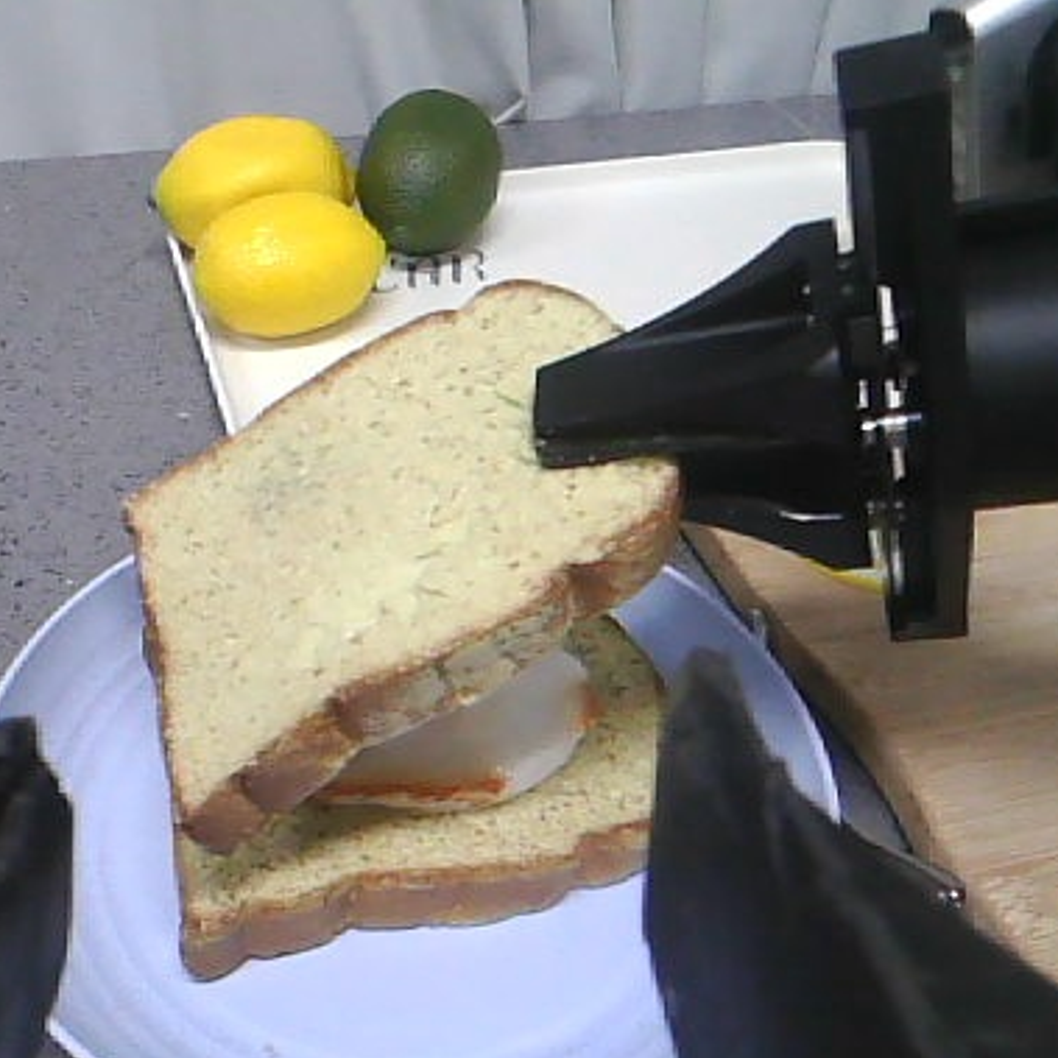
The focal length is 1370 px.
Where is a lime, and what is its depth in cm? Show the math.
Position in the image: (428, 166)
Endpoints: (397, 251), (460, 96)
Size in the image = √((460 - 397)² + (251 - 96)²) = 167 px
True size ≈ 7.5 cm
Depth = focal length · true size / size in the image = 1370 · 7.5 / 167 = 61.5 cm
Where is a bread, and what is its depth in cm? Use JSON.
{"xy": [361, 537], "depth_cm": 31.6}
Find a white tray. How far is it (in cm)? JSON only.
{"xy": [665, 219], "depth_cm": 67.2}
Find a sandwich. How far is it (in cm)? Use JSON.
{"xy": [442, 844], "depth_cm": 34.5}
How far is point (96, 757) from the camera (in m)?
0.39
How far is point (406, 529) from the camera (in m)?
0.31
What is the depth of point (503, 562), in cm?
29.5
